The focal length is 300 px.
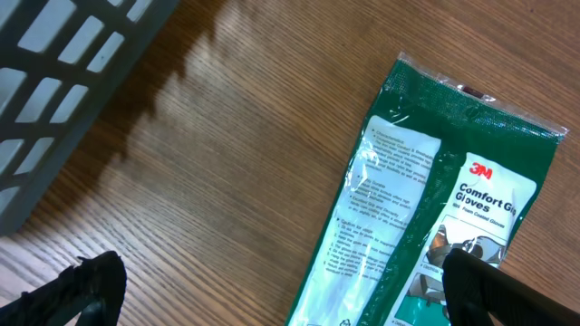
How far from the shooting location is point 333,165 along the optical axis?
220 millimetres

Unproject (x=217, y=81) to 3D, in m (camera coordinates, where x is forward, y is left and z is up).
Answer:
(0.217, 0.054, 0.061)

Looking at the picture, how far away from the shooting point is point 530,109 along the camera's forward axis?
21.9cm

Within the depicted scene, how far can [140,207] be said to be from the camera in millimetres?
222

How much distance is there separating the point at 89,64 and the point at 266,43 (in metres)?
0.114

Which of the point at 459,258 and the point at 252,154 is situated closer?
the point at 459,258

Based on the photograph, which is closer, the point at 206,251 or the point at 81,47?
the point at 81,47

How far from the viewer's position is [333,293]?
21.2 centimetres

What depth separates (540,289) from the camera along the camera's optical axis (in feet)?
0.738

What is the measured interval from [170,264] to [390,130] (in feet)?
0.631

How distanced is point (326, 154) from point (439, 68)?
106 millimetres

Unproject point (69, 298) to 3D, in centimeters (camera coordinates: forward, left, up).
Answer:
(7.1, 5.4, -3.3)

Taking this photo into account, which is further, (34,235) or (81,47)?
(34,235)

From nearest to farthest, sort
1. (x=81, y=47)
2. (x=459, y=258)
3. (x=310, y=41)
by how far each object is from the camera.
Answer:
(x=459, y=258) < (x=81, y=47) < (x=310, y=41)

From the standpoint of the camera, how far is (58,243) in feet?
0.734

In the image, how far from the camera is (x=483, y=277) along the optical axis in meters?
0.075

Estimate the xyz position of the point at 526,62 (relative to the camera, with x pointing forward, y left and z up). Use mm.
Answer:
(217, -176, 76)

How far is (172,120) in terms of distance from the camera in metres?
0.219

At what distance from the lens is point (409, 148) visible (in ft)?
0.682

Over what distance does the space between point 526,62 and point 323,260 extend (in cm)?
21.0

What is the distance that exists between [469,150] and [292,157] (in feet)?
0.419

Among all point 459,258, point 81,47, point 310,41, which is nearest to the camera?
point 459,258

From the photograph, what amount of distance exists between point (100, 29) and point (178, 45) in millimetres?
74
